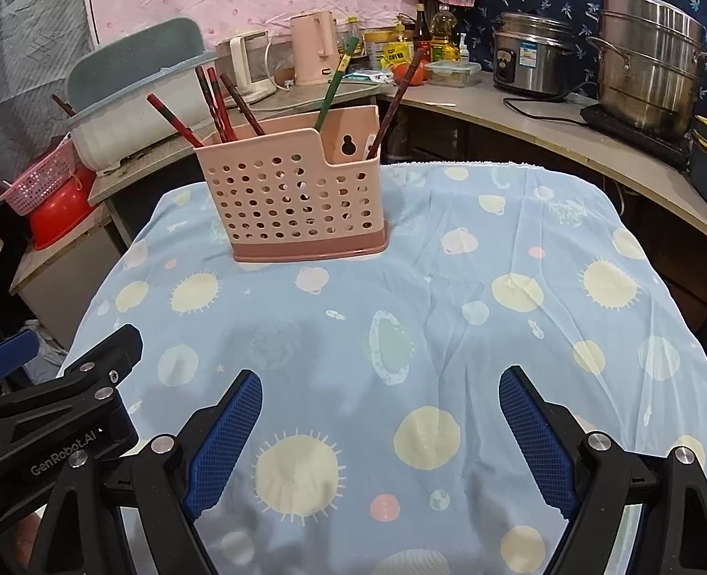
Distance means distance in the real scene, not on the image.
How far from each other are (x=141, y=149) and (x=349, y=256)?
2.277 feet

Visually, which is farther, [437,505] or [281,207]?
[281,207]

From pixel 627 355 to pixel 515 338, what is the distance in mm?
109

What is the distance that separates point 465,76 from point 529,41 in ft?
0.745

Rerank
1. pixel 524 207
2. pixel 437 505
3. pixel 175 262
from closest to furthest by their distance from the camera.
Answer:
pixel 437 505
pixel 524 207
pixel 175 262

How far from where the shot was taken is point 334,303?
318 millimetres

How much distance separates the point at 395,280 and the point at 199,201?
0.369 m

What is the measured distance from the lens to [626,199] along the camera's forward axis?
0.477 meters

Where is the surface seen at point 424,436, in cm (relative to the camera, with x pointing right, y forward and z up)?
(4.7, 21.5, -10.4)

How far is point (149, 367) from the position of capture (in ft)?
0.945

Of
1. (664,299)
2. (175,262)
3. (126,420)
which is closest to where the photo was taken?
(126,420)

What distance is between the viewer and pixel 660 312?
0.229 m

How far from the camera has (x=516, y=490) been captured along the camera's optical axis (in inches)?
6.79

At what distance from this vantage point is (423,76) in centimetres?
87.5

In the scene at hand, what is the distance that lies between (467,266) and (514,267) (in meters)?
0.051

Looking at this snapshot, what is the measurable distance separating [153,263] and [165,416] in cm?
24.5

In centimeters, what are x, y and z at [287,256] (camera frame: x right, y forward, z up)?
(-7.5, 37.5, 3.5)

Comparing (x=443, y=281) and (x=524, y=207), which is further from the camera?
(x=524, y=207)

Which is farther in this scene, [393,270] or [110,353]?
[393,270]

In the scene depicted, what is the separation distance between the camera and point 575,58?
0.771 meters

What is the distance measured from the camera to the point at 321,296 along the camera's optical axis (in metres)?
0.327

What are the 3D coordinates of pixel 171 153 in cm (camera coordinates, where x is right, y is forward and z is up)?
(-39.5, 60.7, 28.1)

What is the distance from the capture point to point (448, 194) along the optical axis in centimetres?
40.6
